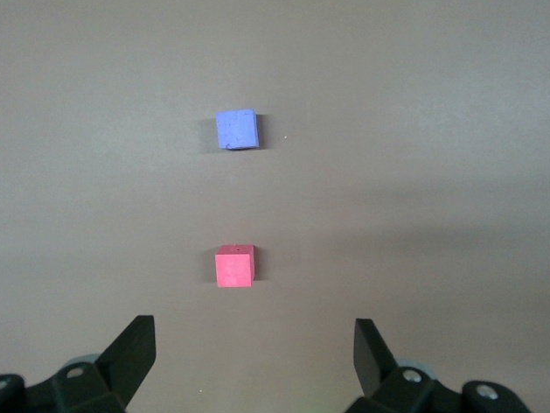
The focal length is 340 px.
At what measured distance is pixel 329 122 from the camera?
602 mm

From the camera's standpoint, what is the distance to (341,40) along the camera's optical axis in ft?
1.905

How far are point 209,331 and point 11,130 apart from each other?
52.7 centimetres

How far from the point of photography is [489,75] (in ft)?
1.905

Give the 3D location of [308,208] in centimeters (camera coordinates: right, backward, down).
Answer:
(6.1, -62.6, 0.4)

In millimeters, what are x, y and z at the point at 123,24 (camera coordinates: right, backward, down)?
(-263, -588, -316)

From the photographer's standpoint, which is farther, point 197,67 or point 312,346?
point 312,346

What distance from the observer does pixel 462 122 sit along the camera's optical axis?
59.4cm

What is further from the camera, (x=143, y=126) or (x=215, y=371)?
(x=215, y=371)

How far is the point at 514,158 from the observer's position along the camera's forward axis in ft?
1.968

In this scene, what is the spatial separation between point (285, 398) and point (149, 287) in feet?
1.169

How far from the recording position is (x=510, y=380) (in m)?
0.660

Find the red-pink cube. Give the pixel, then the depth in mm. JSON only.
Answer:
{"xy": [234, 265], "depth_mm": 587}

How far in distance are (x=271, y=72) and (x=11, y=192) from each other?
538 mm

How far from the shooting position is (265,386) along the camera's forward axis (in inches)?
26.86

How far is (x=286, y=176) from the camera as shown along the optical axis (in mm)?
619

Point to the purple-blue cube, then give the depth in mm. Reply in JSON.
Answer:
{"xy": [238, 129], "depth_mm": 551}

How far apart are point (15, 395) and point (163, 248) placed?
565mm
